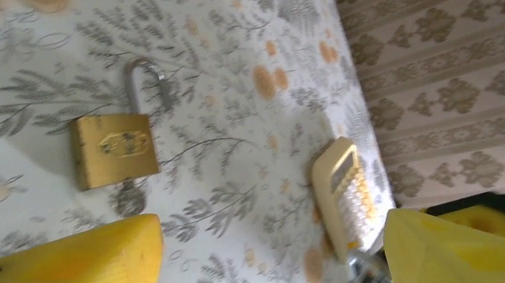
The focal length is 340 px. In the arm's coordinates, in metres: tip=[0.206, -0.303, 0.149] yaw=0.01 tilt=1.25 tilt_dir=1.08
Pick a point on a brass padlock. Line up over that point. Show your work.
Brass padlock: pixel (114, 152)
Where the gripper would land: (46, 260)
Gap right in the image: about 0.011 m
Gap up in the image: about 0.055 m
Image right, in the arm's axes = (cos(yaw), sin(yaw)) = (cos(0.01), sin(0.01)) = (1.000, 0.010)
Image up, in the arm's axes = (-sin(yaw), cos(yaw)) = (-0.010, 1.000)
Move = gap right * image right + gap up * image up = 0.011 * (1.000, 0.010) + 0.055 * (-0.010, 1.000) = (0.010, 0.055) m
New position = tip + move = (0.206, -0.303) + (0.010, 0.055) = (0.216, -0.248) m
Length of the move = sqrt(0.010^2 + 0.055^2) = 0.056 m
Lined up already (within 0.02 m)? 0.056 >= 0.02, so no
